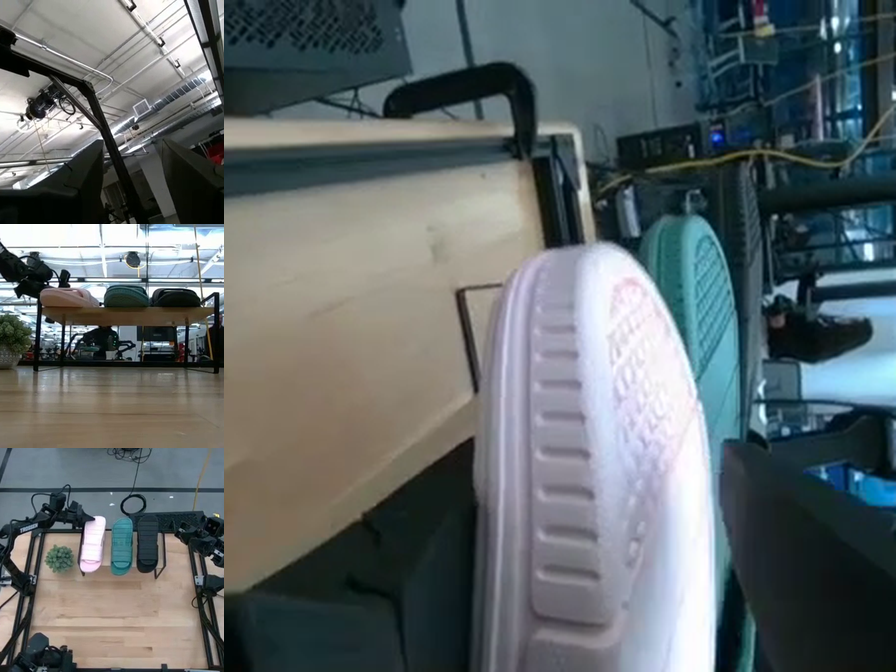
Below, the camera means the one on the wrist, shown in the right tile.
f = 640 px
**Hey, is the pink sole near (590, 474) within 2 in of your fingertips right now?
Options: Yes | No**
Yes

